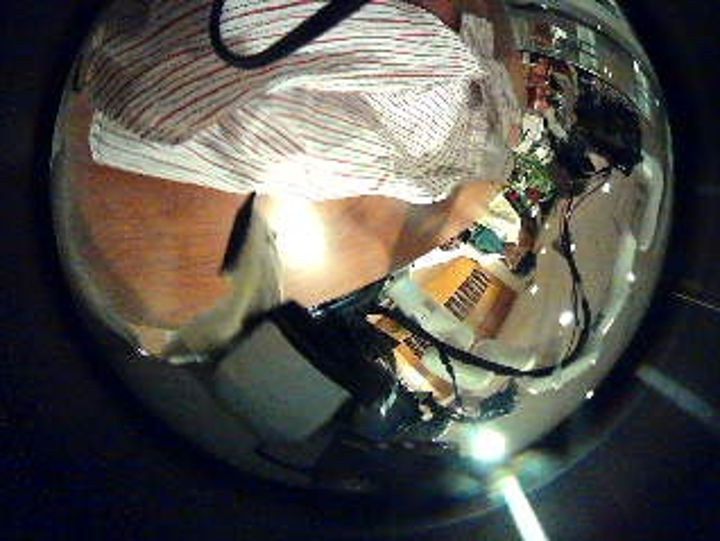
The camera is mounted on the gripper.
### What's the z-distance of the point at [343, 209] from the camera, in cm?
15.1 centimeters

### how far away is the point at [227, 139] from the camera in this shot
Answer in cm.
5.9 centimeters

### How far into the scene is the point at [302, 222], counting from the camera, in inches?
5.4 inches

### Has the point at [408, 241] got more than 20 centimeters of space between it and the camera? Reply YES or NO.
YES

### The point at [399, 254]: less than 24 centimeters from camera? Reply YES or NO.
NO

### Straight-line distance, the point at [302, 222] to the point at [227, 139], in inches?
3.4 inches

